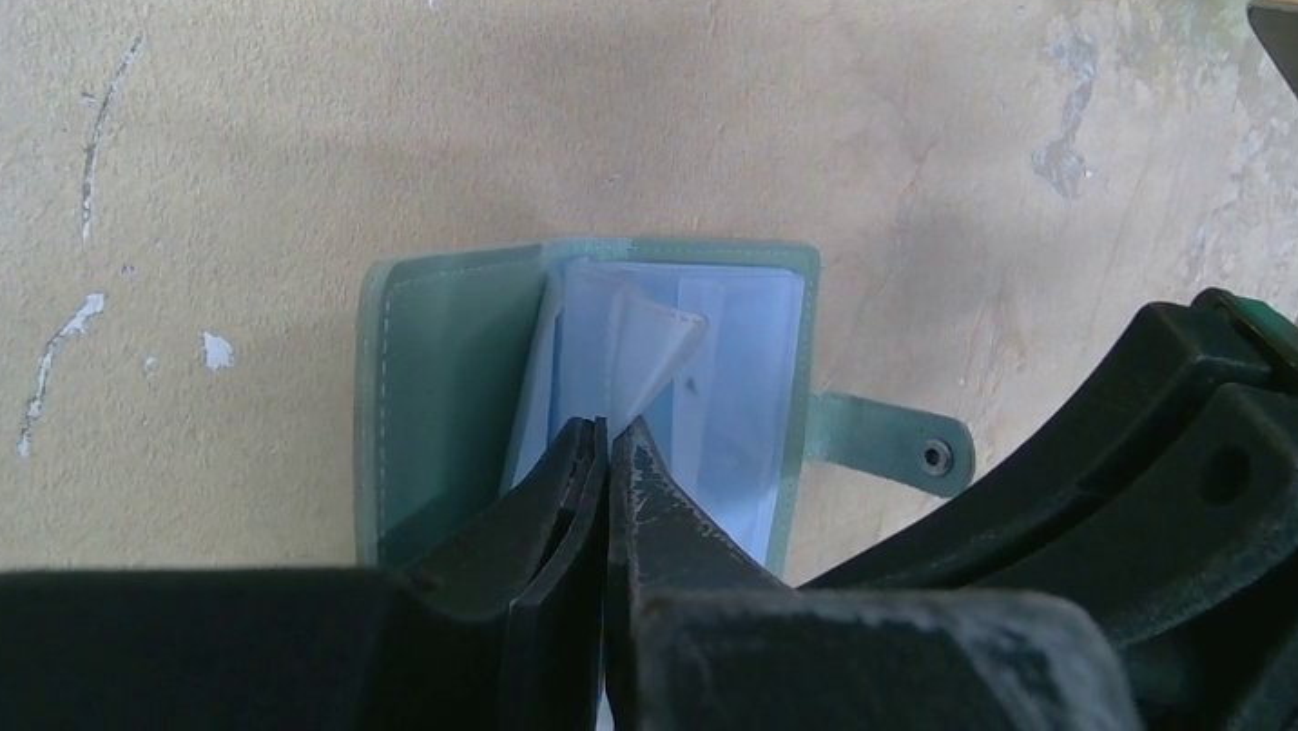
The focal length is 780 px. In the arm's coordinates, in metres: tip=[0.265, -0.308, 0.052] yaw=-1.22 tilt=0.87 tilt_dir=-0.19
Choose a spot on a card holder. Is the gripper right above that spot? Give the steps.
Card holder: pixel (437, 387)
Where the gripper would land: (539, 397)
Offset right in the picture ≈ -0.022 m
Offset up in the picture ≈ 0.004 m
Picture right, in the arm's axes = (cos(yaw), sin(yaw)) = (cos(-1.22), sin(-1.22)) = (0.344, -0.939)
Picture up, in the arm's axes = (-sin(yaw), cos(yaw)) = (0.939, 0.344)
Move = offset right × picture right + offset up × picture up = -0.022 × (0.344, -0.939) + 0.004 × (0.939, 0.344) = (-0.004, 0.022) m
Target = tip + move = (0.265, -0.308) + (-0.004, 0.022) = (0.261, -0.286) m
Distance to move = √((-0.004)² + 0.022²) = 0.022 m
Lined up (within 0.02 m)? 0.022 ≥ 0.02, so no
